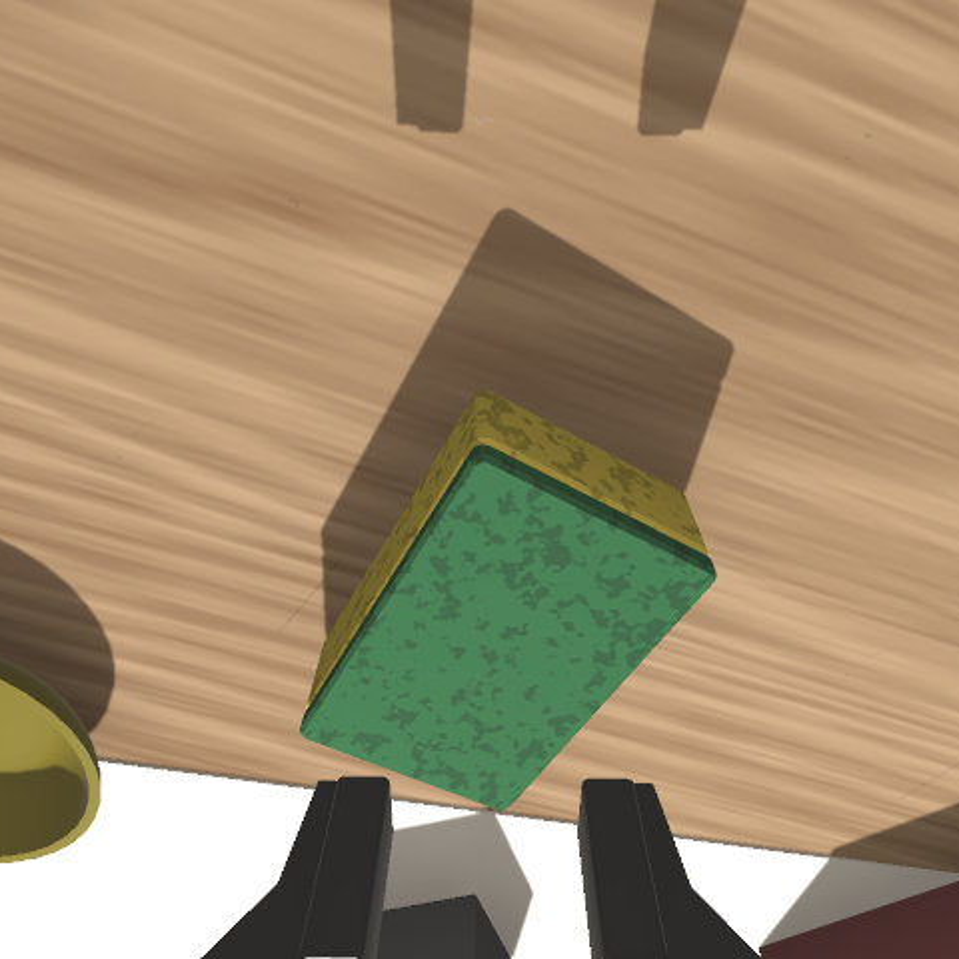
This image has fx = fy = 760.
From the fingertips, how would one move along the gripper's axes to arrive at the sponge @ (x=504, y=606)? (Unit: inches)
Answer:
0.1 in to the right, 0.2 in up, 1.8 in forward
Along the line the hand is pointing, how far ahead of the fingertips does the surface at (x=56, y=622) lie?
a. 2.1 in b. 6.9 in c. 4.6 in d. 3.1 in
Answer:
d
The surface at (x=236, y=794): still ahead of the fingertips after they advance 2 in in the direction they face?
a. No b. Yes
Answer:
b
Should the gripper go up or down in the onboard camera view so it's aimed squarely at the surface at (x=226, y=168)?
a. down b. up
Answer:
b
